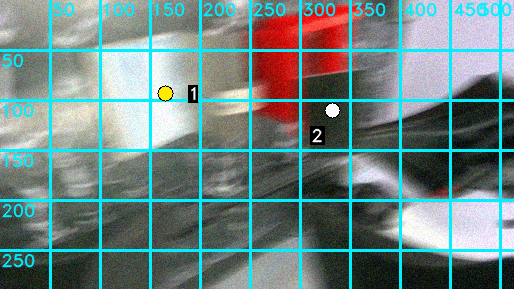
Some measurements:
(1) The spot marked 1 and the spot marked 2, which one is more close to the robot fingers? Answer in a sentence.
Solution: The spot marked 2 is the nearer one.
